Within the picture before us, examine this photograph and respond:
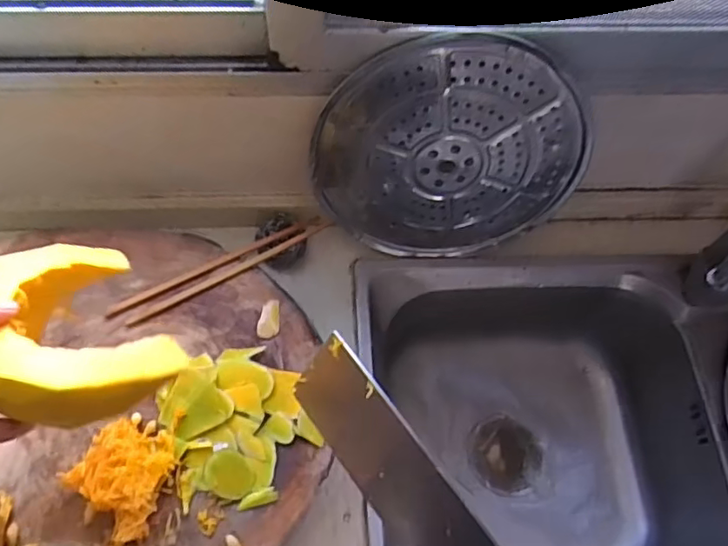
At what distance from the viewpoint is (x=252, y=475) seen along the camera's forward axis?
519 millimetres

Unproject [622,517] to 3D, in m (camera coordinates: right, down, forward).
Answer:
(0.341, 0.324, 0.800)

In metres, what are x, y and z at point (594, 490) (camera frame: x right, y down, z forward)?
(0.312, 0.295, 0.818)

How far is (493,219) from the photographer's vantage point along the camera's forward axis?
2.292ft

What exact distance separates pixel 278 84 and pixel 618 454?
2.176 feet

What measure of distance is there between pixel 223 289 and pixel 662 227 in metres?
0.568

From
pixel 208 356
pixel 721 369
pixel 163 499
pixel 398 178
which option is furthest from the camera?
pixel 721 369

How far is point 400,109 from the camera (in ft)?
1.905

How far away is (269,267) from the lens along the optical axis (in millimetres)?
731

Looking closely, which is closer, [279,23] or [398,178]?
[279,23]

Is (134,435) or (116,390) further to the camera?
(134,435)

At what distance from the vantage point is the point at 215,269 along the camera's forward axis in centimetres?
61.4

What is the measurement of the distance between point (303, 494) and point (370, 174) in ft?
1.081

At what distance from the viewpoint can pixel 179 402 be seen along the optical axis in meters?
0.532

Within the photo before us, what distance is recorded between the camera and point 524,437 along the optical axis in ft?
2.874

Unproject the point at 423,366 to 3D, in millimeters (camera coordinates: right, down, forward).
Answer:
(84, 133, 851)

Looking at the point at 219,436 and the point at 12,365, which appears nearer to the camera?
the point at 12,365

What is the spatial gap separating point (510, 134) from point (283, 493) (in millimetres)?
408

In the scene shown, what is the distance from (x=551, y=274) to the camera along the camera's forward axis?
2.483ft

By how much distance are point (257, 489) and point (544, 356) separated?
0.522 metres

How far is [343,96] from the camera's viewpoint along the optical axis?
0.564 m

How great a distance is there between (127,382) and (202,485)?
0.549ft

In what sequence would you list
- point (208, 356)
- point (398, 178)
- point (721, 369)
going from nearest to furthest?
point (208, 356)
point (398, 178)
point (721, 369)
